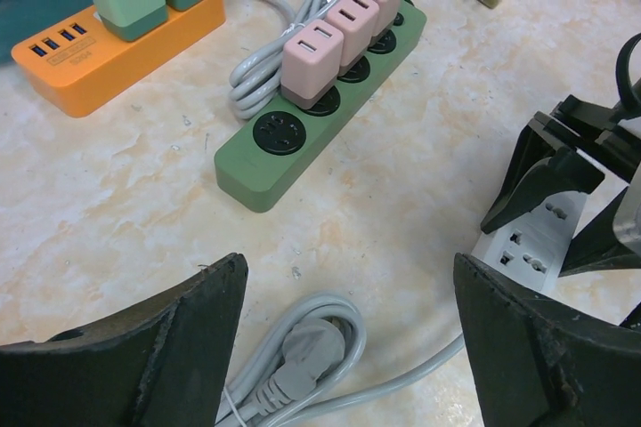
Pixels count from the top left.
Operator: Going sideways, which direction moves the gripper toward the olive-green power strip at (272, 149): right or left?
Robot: left
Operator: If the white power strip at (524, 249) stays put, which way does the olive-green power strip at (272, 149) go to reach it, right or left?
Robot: right
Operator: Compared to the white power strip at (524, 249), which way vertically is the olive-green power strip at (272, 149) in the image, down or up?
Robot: up
